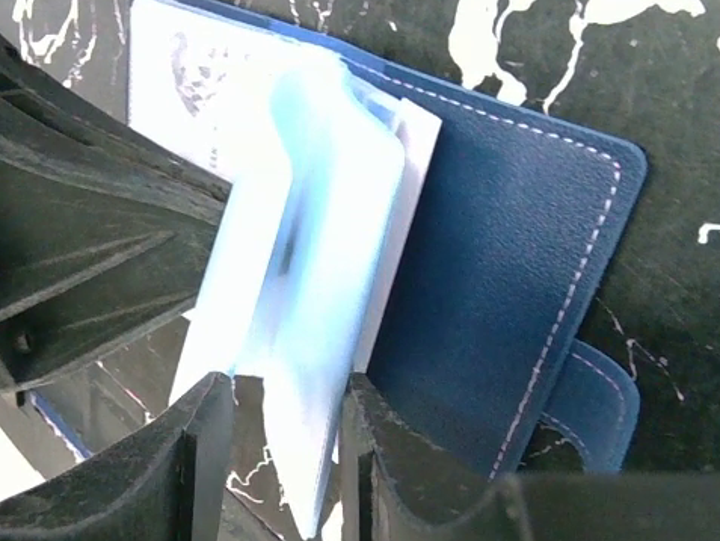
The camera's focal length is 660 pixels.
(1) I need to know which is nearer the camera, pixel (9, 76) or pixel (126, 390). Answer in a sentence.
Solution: Of pixel (9, 76) and pixel (126, 390), the lower depth value goes to pixel (9, 76).
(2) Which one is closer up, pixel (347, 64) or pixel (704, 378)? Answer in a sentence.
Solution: Comparing how far pixel (347, 64) and pixel (704, 378) are from the camera, the nearer is pixel (704, 378).
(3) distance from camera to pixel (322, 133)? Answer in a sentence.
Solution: The distance from the camera to pixel (322, 133) is 143 mm.
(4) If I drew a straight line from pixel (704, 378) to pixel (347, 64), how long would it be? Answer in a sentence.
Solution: Between pixel (704, 378) and pixel (347, 64), the distance is 102 mm.
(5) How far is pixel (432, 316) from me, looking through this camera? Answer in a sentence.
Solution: From the lens, pixel (432, 316) is about 160 mm away.
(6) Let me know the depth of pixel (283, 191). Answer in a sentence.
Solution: The estimated depth of pixel (283, 191) from the camera is 141 mm.
